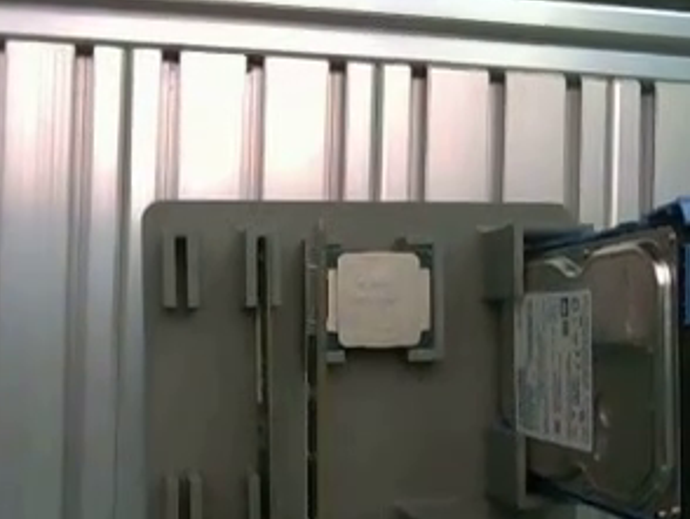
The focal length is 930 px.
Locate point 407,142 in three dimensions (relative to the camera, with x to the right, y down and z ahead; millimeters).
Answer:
(29, -56, 458)

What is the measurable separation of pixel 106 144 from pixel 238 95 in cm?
6.6

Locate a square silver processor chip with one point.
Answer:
(376,301)

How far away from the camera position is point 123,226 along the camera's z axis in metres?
0.426

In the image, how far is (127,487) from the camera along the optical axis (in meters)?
0.415

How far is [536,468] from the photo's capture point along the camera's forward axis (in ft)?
1.324

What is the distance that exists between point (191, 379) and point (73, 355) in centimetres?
5.6

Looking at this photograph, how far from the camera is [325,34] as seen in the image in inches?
17.83

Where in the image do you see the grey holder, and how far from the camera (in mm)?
[212,412], 416 mm

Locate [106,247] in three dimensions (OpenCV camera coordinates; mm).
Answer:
(-111, -5, 424)

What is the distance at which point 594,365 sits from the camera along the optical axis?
35.2cm

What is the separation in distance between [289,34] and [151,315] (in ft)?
0.493

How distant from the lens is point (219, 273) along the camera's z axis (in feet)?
1.387

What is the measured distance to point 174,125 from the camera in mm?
437

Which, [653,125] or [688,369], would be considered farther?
[653,125]

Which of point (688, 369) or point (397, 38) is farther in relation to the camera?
point (397, 38)

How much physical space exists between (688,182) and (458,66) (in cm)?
13.3

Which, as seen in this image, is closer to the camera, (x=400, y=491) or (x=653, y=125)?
(x=400, y=491)

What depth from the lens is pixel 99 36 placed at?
1.414ft
